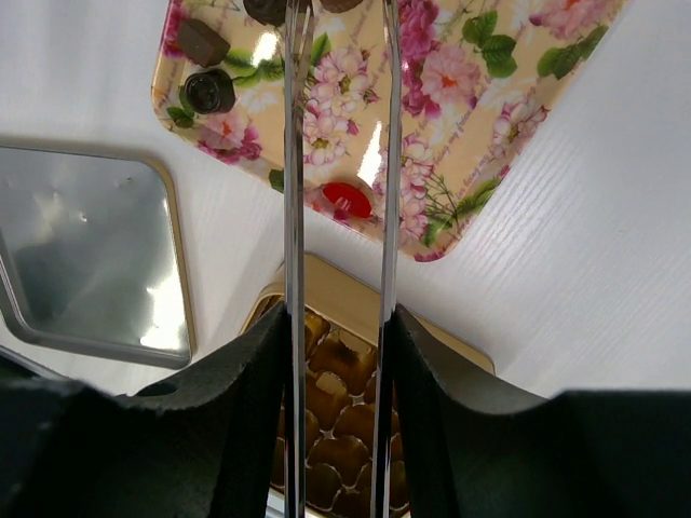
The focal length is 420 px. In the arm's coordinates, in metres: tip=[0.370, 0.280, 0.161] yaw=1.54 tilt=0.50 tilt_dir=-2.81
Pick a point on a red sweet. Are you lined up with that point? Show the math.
Red sweet: at (347, 200)
Spot straight below the gripper: (383, 202)
Offset right in the picture ≈ -0.022 m
Offset up in the picture ≈ 0.003 m
Picture right, in the arm's axes = (cos(yaw), sin(yaw)) = (cos(1.54), sin(1.54)) = (0.031, 1.000)
Picture up, in the arm's axes = (-sin(yaw), cos(yaw)) = (-1.000, 0.031)
Move = offset right × picture right + offset up × picture up = -0.022 × (0.031, 1.000) + 0.003 × (-1.000, 0.031) = (-0.004, -0.022) m
Target = tip + move = (0.370, 0.280) + (-0.004, -0.022) = (0.366, 0.258) m
Distance to move = √((-0.004)² + (-0.022)²) = 0.022 m
Lined up (within 0.02 m)? 0.022 ≥ 0.02, so no
